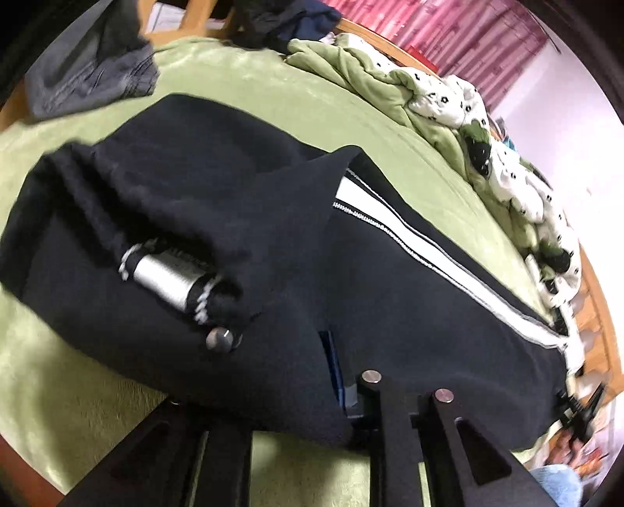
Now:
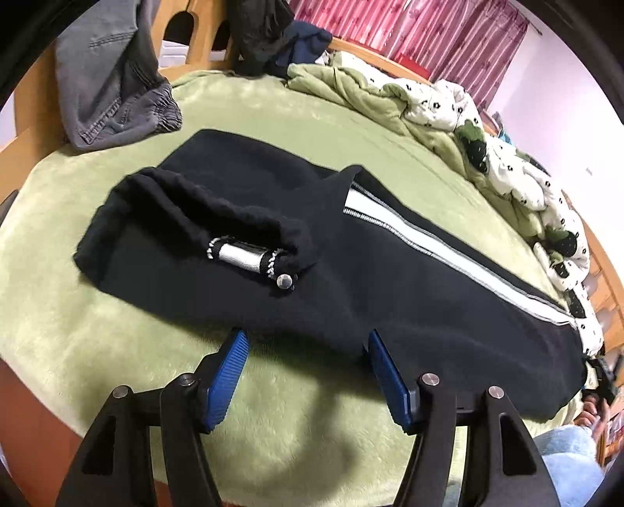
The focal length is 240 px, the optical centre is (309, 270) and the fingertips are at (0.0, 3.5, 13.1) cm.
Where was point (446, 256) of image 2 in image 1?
[450, 269]
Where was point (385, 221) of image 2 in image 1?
[382, 222]
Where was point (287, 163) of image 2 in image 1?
[267, 139]
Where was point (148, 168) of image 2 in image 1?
[69, 141]
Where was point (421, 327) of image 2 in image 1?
[408, 361]
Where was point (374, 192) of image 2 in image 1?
[372, 183]
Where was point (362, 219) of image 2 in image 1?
[356, 217]
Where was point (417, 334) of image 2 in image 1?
[405, 371]
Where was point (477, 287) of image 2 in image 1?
[476, 307]
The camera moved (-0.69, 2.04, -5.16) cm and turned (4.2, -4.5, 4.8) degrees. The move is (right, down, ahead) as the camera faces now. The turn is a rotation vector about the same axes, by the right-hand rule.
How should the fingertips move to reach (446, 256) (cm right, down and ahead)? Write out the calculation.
Same point in image 1: (450, 269)
Lens distortion: too large to triangulate
Depth ≈ 25.9 cm
Right of the camera ≈ 16.9 cm
Down from the camera ≈ -1.7 cm
Offset = (right, down, depth) - fingertips = (16.9, -1.7, 25.9) - (0.0, 3.5, 13.1) = (16.9, -5.2, 12.8) cm
Would closing now pinch that exact spot? no
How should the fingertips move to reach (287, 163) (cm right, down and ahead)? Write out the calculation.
Same point in image 1: (267, 139)
Lens distortion: too large to triangulate
Depth ≈ 23.7 cm
Right of the camera ≈ -2.3 cm
Down from the camera ≈ -11.4 cm
Offset = (right, down, depth) - fingertips = (-2.3, -11.4, 23.7) - (0.0, 3.5, 13.1) = (-2.3, -14.9, 10.6) cm
Would closing now pinch that exact spot? no
